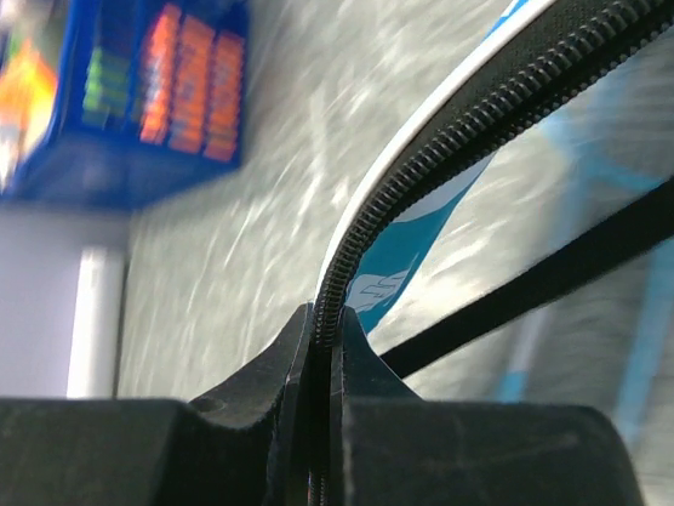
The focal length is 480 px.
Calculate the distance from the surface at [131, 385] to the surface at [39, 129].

approximately 38 cm

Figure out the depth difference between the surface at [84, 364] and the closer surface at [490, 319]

approximately 41 cm

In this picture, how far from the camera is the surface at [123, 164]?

approximately 52 cm

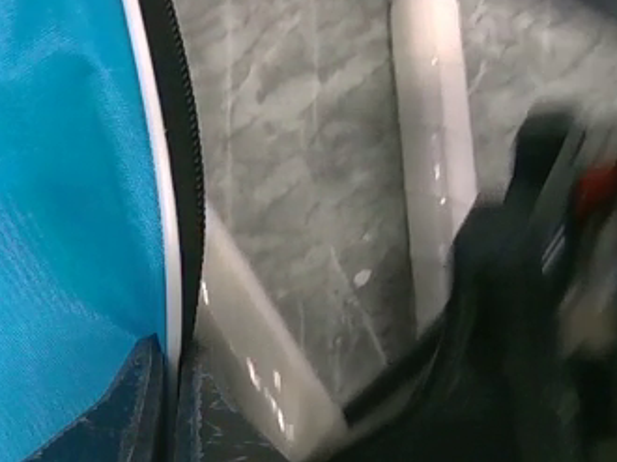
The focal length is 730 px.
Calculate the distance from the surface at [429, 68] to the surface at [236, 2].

approximately 8 cm

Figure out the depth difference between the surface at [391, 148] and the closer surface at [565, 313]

approximately 16 cm

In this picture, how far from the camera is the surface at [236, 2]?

approximately 27 cm

